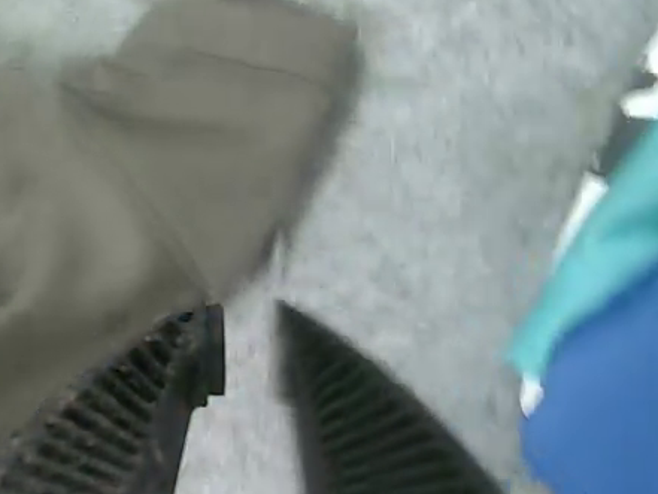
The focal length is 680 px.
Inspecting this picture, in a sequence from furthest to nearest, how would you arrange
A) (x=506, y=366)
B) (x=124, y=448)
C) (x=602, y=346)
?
(x=506, y=366)
(x=602, y=346)
(x=124, y=448)

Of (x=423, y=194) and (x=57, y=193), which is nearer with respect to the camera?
(x=57, y=193)

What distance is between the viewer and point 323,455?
9.4cm

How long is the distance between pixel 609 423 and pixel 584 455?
0.012 m

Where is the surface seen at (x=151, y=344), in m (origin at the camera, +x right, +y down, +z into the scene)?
(-0.031, 0.017, 0.117)

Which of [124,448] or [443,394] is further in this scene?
[443,394]

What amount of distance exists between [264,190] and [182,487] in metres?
0.116

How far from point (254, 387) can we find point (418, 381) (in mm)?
58

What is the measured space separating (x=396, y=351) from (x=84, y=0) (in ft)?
0.499

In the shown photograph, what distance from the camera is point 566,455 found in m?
0.197

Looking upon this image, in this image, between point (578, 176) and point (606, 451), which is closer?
point (606, 451)

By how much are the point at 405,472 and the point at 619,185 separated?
0.145 meters

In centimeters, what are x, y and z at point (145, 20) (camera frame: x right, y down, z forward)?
(-5.5, -6.9, 20.0)

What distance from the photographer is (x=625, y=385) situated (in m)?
0.190

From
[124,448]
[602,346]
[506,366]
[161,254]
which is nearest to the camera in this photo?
[124,448]

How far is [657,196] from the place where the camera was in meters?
0.203

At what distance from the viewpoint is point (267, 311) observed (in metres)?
0.230

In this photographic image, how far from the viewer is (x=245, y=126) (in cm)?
21.2

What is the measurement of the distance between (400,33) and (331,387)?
13.4cm

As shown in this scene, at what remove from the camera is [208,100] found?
0.208 metres

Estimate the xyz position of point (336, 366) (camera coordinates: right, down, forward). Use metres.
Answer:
(0.001, 0.020, 0.114)

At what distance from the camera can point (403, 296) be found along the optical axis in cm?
23.3

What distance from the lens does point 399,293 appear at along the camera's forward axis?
0.232 meters
